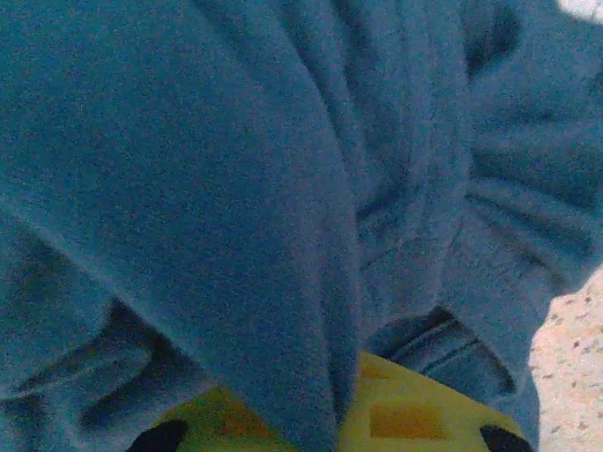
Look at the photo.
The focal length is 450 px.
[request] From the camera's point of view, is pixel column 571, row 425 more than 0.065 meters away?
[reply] yep
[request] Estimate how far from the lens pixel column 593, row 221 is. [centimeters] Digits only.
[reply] 10.6
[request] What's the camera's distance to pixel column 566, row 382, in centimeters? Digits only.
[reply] 14.5
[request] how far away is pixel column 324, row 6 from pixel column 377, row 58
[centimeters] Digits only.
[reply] 1.7
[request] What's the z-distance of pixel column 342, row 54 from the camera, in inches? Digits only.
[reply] 4.1
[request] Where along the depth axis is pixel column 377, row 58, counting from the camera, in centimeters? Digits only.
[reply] 10.2
